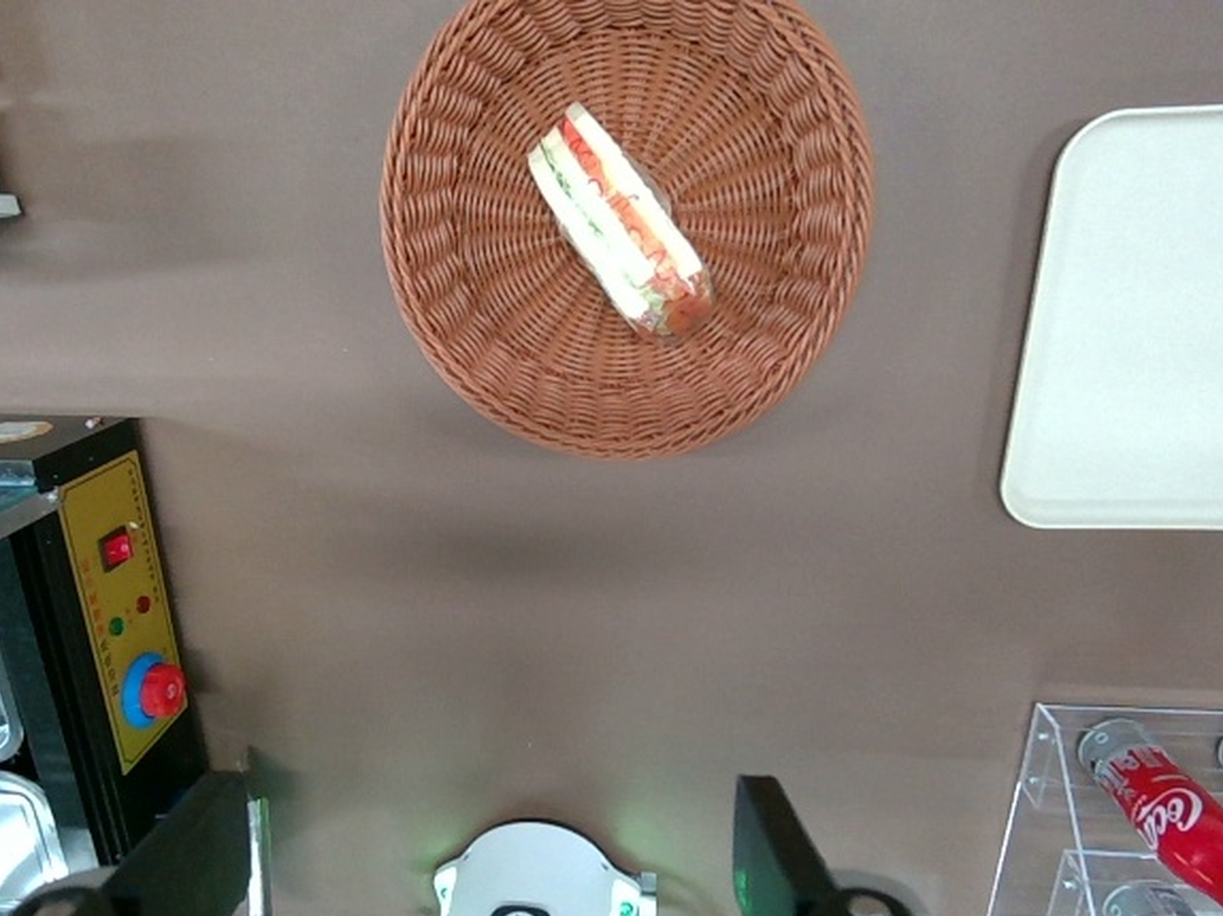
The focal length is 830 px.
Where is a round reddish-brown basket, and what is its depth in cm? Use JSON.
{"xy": [727, 94], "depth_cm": 50.0}
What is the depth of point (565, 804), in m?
0.724
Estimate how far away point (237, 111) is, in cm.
54.2
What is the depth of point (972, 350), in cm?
54.8
